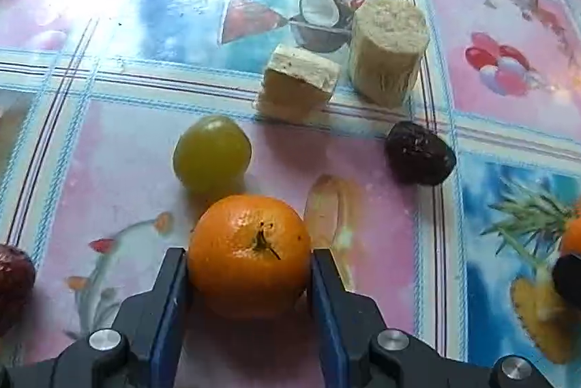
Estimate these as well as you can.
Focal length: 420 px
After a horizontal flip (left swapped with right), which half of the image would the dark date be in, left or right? Left.
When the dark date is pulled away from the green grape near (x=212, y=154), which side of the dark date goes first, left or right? Right.
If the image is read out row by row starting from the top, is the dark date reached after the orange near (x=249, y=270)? No.
